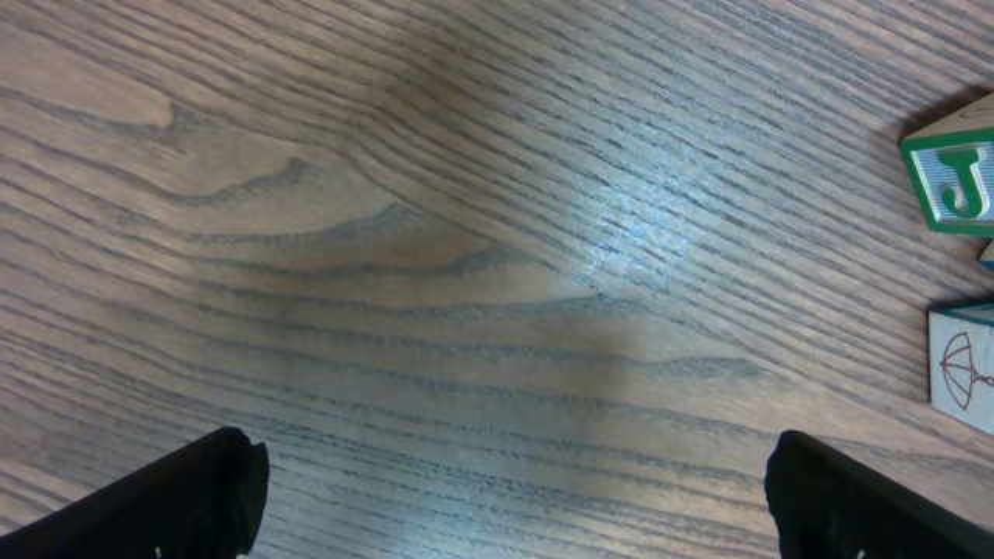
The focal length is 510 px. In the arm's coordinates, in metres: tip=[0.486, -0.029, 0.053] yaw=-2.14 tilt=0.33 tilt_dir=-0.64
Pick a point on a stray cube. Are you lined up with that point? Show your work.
Stray cube: at (948, 149)
Going straight down, the gripper lands at: (491, 368)
Gap right in the image ≈ 0.114 m
Gap up in the image ≈ 0.062 m
Image right, in the arm's axes = (cos(yaw), sin(yaw)) = (cos(-2.14), sin(-2.14)) = (-0.539, -0.842)
Image up, in the arm's axes = (-sin(yaw), cos(yaw)) = (0.842, -0.539)
Move = gap right × image right + gap up × image up = 0.114 × (-0.539, -0.842) + 0.062 × (0.842, -0.539) = (-0.009, -0.129) m
Target = tip + move = (0.486, -0.029) + (-0.009, -0.129) = (0.477, -0.158) m
Distance to move = √((-0.009)² + (-0.129)²) = 0.129 m
Lined up (within 0.02 m)? 0.129 ≥ 0.02, so no
